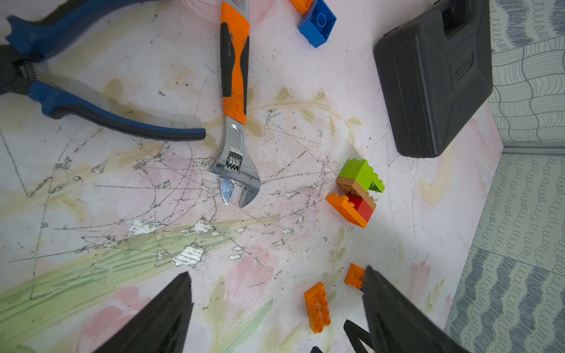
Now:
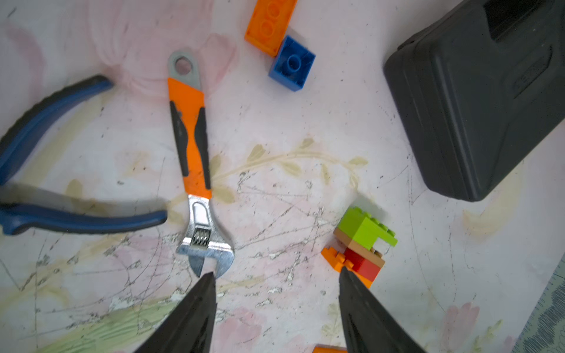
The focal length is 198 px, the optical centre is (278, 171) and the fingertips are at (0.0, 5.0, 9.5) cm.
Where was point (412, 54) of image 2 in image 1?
[399, 33]
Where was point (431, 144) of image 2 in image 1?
[406, 111]
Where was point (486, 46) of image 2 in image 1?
[442, 39]
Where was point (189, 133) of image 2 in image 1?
[237, 57]
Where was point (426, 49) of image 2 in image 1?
[410, 30]
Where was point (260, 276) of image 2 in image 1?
[276, 215]
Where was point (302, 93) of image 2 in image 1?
[319, 52]
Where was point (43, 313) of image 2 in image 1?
[50, 229]
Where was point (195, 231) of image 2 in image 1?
[229, 155]
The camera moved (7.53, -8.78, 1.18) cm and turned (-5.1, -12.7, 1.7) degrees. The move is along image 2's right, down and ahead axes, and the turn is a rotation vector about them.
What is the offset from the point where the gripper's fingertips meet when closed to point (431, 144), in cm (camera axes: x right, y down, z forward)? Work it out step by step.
In image 1: (406, 111)
Lens distortion: small
With the camera's turn undone = (406, 111) rotated by (5.1, 12.7, -1.7) degrees = (484, 71)
Disparity in y = 71 - 144 = -73 px
Pixels from centre = 71 - 171 = -100 px
Depth = (focal length * move down - pixels from centre * move ahead) / disparity = (198 * (-8.78) - (-100) * 1.18) / (-73) = (-1738.44 - (-118)) / (-73) = -1620.44 / (-73) = 22.2 cm
Right of the camera ≈ 17.2 cm
Down from the camera ≈ -2.8 cm
From the fingertips = (right, down, depth) - fingertips = (17.2, -2.8, 22.2) - (0.0, 5.0, 9.5) = (17.2, -7.8, 12.7) cm
If I closed now, would that point be between the fingertips? no
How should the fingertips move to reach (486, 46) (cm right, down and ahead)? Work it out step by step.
In image 1: (442, 39)
Lens distortion: small
With the camera's turn undone = (442, 39) rotated by (5.1, 12.7, -1.7) degrees = (548, -38)
Disparity in y = -38 - 46 = -84 px
Pixels from centre = -38 - 171 = -209 px
Depth = (focal length * move down - pixels from centre * move ahead) / disparity = (198 * (-8.78) - (-209) * 1.18) / (-84) = (-1738.44 - (-246.62)) / (-84) = -1491.82 / (-84) = 17.8 cm
Right of the camera ≈ 18.8 cm
Down from the camera ≈ -10.6 cm
From the fingertips = (right, down, depth) - fingertips = (18.8, -10.6, 17.8) - (0.0, 5.0, 9.5) = (18.8, -15.6, 8.3) cm
If I closed now, would that point be between the fingertips? no
